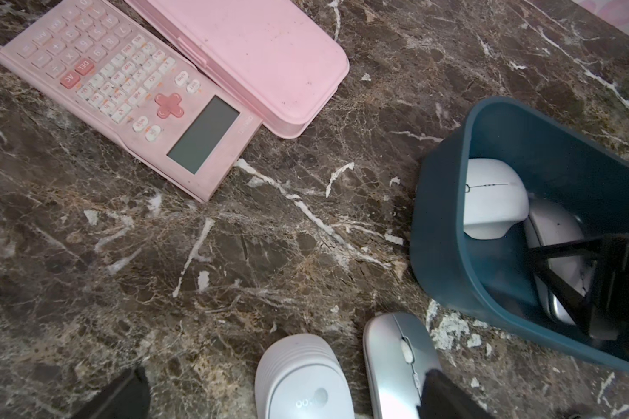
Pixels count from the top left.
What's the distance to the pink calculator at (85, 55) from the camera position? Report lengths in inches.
7.7
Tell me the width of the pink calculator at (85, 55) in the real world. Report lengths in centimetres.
7.9
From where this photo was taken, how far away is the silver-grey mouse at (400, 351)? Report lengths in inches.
7.9
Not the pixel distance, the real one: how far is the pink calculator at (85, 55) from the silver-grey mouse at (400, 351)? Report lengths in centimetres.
29.1
